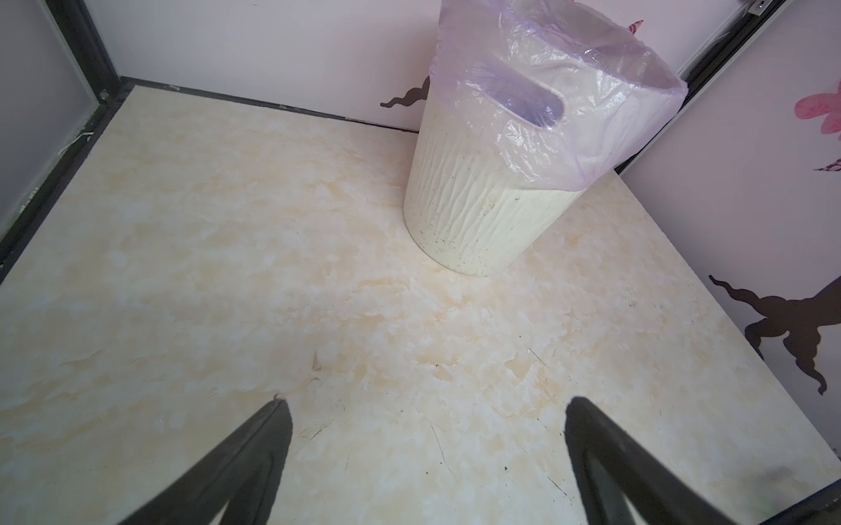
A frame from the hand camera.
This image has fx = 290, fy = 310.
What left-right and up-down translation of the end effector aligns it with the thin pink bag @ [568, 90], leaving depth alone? right 11.7 centimetres and up 8.9 centimetres
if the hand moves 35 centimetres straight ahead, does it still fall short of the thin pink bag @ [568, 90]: no
